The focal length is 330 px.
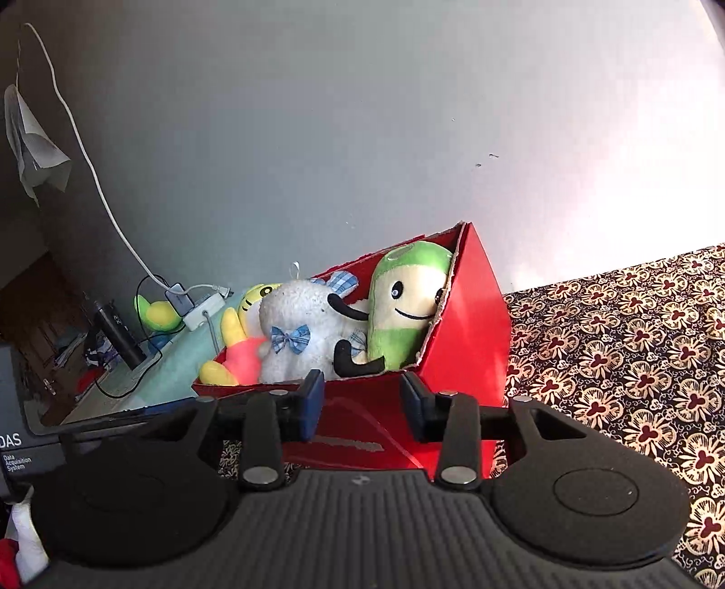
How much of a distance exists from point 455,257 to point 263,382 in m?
0.194

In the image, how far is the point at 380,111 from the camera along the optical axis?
1.219 ft

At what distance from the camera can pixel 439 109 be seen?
0.339 metres

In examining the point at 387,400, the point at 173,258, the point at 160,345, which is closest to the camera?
the point at 387,400

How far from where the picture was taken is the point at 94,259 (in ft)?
4.224

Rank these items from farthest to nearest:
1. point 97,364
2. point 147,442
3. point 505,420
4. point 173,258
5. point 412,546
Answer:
1. point 97,364
2. point 173,258
3. point 505,420
4. point 147,442
5. point 412,546

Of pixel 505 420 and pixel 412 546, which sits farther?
pixel 505 420

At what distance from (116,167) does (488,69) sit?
976 millimetres

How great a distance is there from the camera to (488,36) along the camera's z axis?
0.261 metres

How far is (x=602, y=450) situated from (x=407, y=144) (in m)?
0.395

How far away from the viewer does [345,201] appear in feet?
1.552

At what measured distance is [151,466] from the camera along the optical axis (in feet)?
0.170

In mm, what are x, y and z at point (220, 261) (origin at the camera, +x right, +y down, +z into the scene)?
(-318, -75, 711)

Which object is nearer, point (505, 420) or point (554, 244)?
point (505, 420)

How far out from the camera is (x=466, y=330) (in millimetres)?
224

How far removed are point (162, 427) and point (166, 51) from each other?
2.313 ft

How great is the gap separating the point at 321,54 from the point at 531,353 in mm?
434

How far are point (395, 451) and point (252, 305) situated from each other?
246 millimetres

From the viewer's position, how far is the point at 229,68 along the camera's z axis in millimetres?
417

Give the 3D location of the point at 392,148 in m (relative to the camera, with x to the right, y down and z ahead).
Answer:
(0.038, -0.184, 0.395)

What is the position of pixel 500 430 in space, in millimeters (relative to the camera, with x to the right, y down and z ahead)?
(38, 37, 81)

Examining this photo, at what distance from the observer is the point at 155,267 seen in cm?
91.9

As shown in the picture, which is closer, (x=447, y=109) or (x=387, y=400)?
(x=387, y=400)
